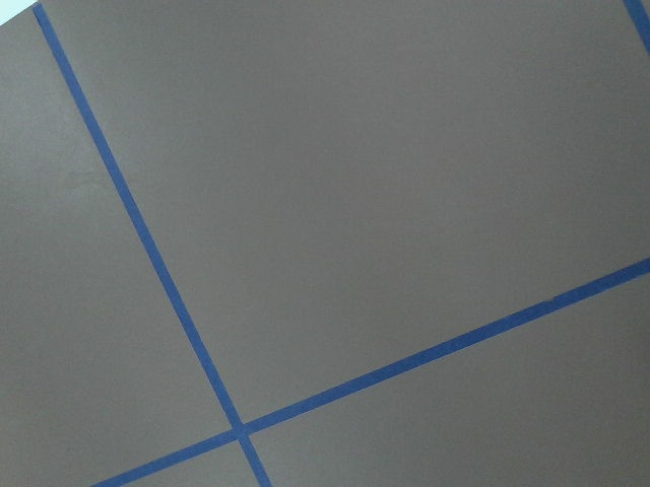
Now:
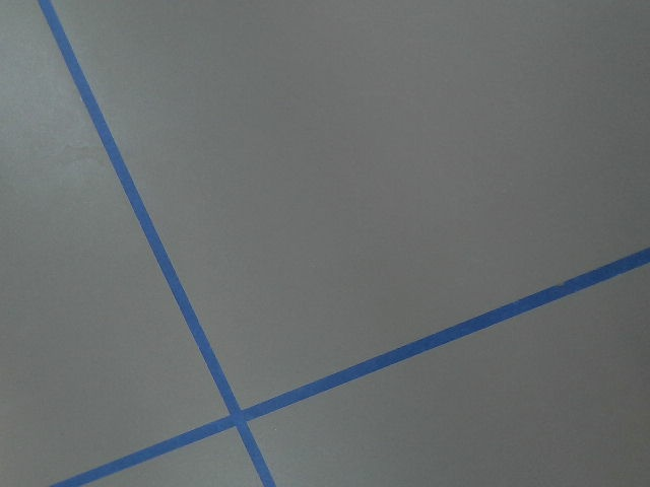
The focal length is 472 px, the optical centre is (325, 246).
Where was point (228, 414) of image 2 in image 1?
[230, 428]
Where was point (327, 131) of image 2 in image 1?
[321, 154]
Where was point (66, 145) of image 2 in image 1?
[72, 170]
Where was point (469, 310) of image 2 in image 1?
[462, 326]
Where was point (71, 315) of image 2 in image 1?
[78, 333]
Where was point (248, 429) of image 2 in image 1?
[249, 443]
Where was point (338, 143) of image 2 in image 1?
[332, 165]
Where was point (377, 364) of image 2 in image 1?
[373, 379]
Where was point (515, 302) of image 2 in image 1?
[506, 317]
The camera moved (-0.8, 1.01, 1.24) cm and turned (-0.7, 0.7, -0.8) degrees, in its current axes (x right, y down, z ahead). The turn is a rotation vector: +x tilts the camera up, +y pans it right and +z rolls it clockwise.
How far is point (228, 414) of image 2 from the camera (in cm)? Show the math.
Same point in image 1: (230, 428)
Lens distortion: small
Corrected for the turn = (230, 428) rotated by (0.7, -0.7, 0.8) degrees = (222, 420)
Parallax in x = 222 − 228 = -6 px, too small to triangulate
Depth by eye ≈ 38.7 cm
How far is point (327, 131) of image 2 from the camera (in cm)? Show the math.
Same point in image 1: (321, 154)
Lens distortion: small
Corrected for the turn = (321, 154) rotated by (0.7, -0.7, 0.8) degrees = (317, 148)
Parallax in y = 148 − 131 = 17 px
Pixels from centre = 148 − 246 = -98 px
Depth = (focal length × move down − pixels from centre × move ahead) ÷ parallax = (472 × 1.01 − (-98) × 1.24) ÷ 17 = (476.72 − (-121.52)) ÷ 17 = 598.24 ÷ 17 = 35.2 cm
